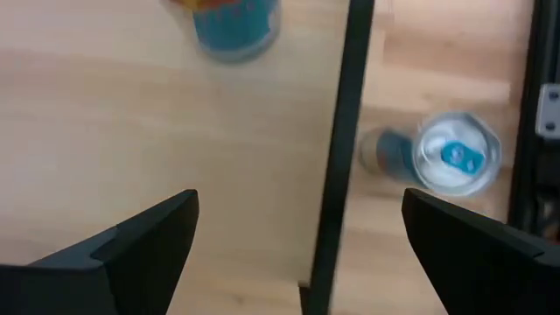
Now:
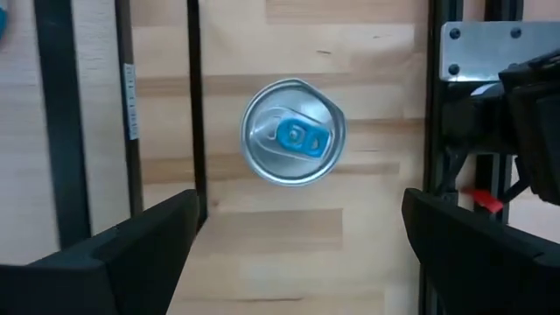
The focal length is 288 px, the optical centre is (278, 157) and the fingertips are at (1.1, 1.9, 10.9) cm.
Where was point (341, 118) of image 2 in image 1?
[495, 146]
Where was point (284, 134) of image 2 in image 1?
[448, 152]
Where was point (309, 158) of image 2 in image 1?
[464, 173]
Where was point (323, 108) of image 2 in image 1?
[480, 137]
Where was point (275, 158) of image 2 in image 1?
[435, 170]
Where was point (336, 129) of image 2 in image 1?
[488, 154]
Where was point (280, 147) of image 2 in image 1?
[442, 161]
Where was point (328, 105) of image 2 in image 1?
[486, 135]
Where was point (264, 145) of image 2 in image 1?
[428, 158]
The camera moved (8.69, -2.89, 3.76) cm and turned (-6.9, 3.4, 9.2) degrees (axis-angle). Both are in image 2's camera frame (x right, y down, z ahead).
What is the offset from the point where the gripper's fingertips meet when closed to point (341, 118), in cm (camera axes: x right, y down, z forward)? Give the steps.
In image 1: (495, 146)
Lens distortion: small
With the camera's turn undone = (495, 146) rotated by (6.9, -3.4, -9.2) degrees = (466, 80)
Parallax in x = 466 - 341 = 125 px
Pixels from centre = 466 - 278 = 188 px
Depth = (focal length * move right - pixels from centre * move ahead) / parallax = (288 * 8.69 - 188 * 3.76) / 125 = (2502.72 - 706.88) / 125 = 1795.84 / 125 = 14.4 cm
Right of the camera = (x - centre x) * depth / focal length = (341 - 278) * 14.4 / 288 = 3.2 cm
Down from the camera = (y - centre y) * depth / focal length = (118 - 157) * 14.4 / 288 = -2.0 cm
From the fingertips = (right, down, depth) - fingertips = (3.2, -2.0, 14.4) - (1.1, 1.9, 10.9) = (2.1, -3.9, 3.5) cm
Between the fingers? no
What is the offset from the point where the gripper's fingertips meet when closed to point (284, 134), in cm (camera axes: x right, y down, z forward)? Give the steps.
In image 1: (448, 152)
Lens distortion: small
With the camera's turn undone = (448, 152) rotated by (6.9, -3.4, -9.2) degrees = (422, 92)
Parallax in x = 422 - 284 = 138 px
Pixels from centre = 422 - 278 = 144 px
Depth = (focal length * move right - pixels from centre * move ahead) / parallax = (288 * 8.69 - 144 * 3.76) / 138 = (2502.72 - 541.44) / 138 = 1961.28 / 138 = 14.2 cm
Right of the camera = (x - centre x) * depth / focal length = (284 - 278) * 14.2 / 288 = 0.3 cm
Down from the camera = (y - centre y) * depth / focal length = (134 - 157) * 14.2 / 288 = -1.1 cm
From the fingertips = (right, down, depth) - fingertips = (0.3, -1.1, 14.2) - (1.1, 1.9, 10.9) = (-0.8, -3.0, 3.3) cm
Between the fingers? no
